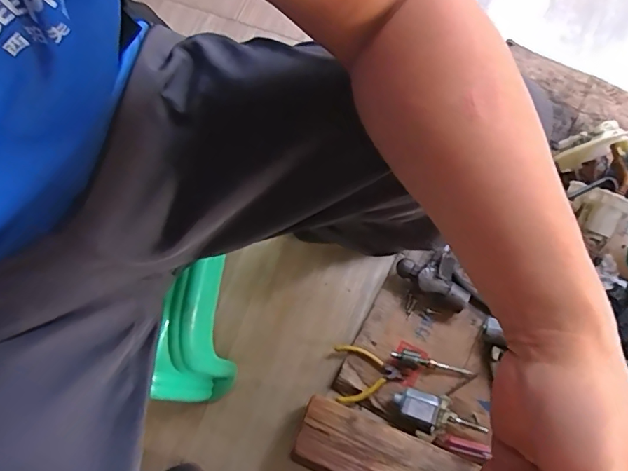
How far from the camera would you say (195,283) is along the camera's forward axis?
568 mm

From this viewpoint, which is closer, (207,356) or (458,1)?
(458,1)

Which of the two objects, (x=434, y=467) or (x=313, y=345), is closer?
(x=434, y=467)

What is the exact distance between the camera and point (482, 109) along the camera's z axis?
0.249 m

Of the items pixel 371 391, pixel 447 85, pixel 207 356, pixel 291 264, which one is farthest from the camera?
pixel 291 264

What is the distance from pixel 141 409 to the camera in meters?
0.408

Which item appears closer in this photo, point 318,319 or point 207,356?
point 207,356

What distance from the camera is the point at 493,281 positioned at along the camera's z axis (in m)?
0.246

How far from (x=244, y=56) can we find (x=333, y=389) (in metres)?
0.513

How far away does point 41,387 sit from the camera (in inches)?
15.25

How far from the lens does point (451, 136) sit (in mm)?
253

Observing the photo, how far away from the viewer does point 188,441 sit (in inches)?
28.67

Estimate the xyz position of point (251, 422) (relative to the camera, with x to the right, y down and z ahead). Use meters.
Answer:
(-0.097, 0.291, 0.742)

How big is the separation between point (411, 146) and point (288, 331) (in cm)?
54.0

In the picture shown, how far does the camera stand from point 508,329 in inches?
9.57

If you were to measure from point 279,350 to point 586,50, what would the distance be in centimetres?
84.4

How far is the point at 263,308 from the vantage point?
77.8cm

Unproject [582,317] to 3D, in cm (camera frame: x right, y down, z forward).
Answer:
(12.4, 3.8, 21.1)

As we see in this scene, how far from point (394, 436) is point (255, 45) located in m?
0.543

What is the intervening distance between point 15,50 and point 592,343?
30.7 centimetres

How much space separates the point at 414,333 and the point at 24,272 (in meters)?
0.544

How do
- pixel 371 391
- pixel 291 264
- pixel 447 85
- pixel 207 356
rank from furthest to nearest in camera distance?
pixel 291 264, pixel 371 391, pixel 207 356, pixel 447 85

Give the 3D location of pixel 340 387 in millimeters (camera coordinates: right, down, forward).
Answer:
(42, 234, 726)
